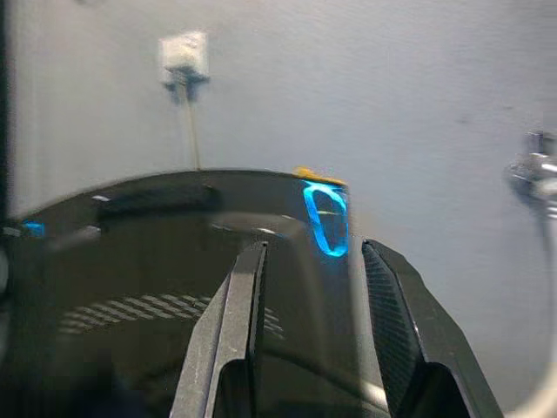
The camera's distance to point [416, 111] comes out to 0.543 m.
Relative to the camera, point [338, 314] sits at a depth of 0.349 m.
The z-distance from the camera to point [324, 98] is 0.576 m.
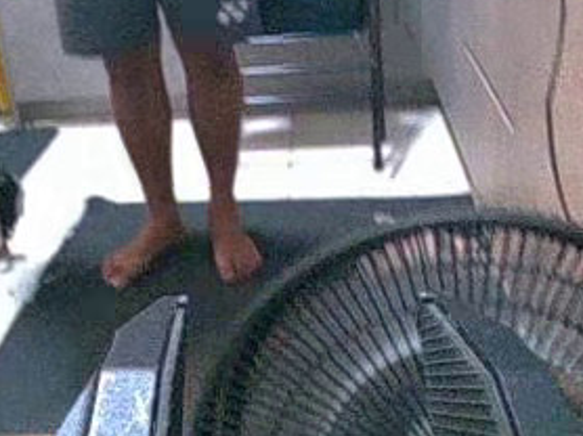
The camera's distance to point [443, 227] comes out to 0.487 m.
Relative to the camera, point [472, 378] sits at a depth of 0.094 m.
The z-distance from the camera to point [565, 378] is 0.489 m.
